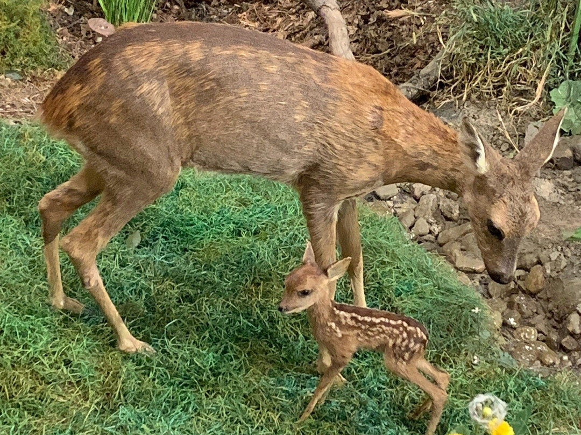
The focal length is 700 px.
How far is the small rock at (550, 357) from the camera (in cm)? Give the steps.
Opposite edges: (538, 358), (559, 358)
True size ≈ 12.1 cm
Size in the image = 559 - 538 = 21 px
Depth = focal length · true size / size in the image = 700 · 12.1 / 21 = 403.3 cm
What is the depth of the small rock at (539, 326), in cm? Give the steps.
Opposite edges: (529, 319), (547, 334)
True size ≈ 13.9 cm
Size in the image = √((547 - 529)² + (334 - 319)²) = 23 px
Depth = focal length · true size / size in the image = 700 · 13.9 / 23 = 423.0 cm
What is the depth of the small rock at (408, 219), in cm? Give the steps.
Opposite edges: (401, 213), (411, 228)
True size ≈ 12.4 cm
Size in the image = √((411 - 401)² + (228 - 213)²) = 18 px
Depth = focal length · true size / size in the image = 700 · 12.4 / 18 = 482.2 cm
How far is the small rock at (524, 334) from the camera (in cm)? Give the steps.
Opposite edges: (513, 332), (537, 336)
True size ≈ 14.6 cm
Size in the image = √((537 - 513)² + (336 - 332)²) = 24 px
Depth = focal length · true size / size in the image = 700 · 14.6 / 24 = 425.8 cm
